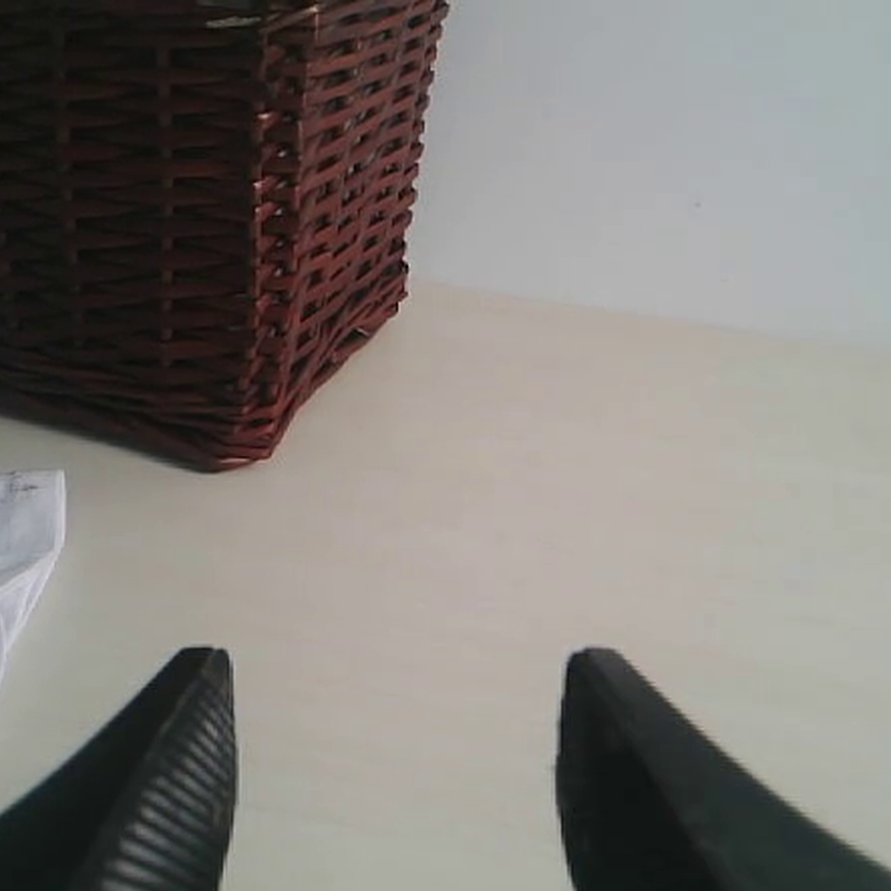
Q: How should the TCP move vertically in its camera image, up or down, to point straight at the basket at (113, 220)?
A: up
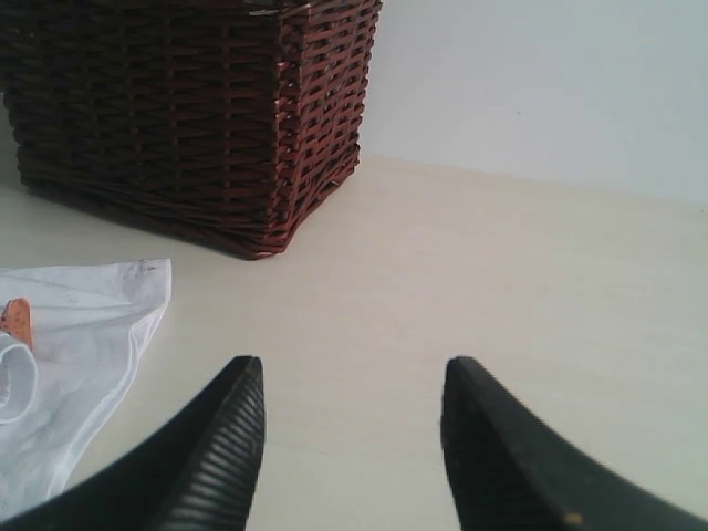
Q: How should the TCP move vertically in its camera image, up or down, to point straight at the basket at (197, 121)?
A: up
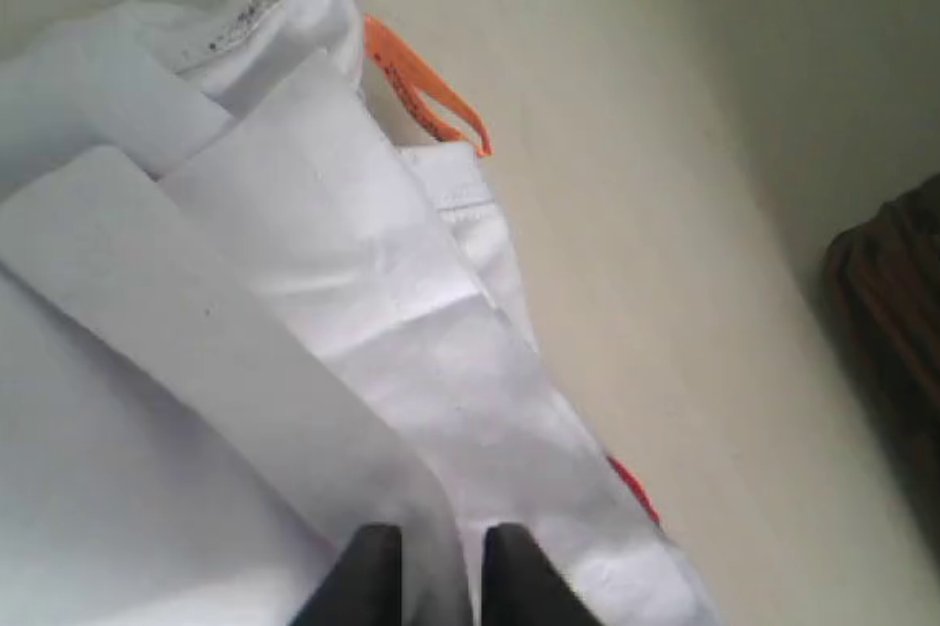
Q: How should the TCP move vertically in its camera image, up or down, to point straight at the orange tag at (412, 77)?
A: up
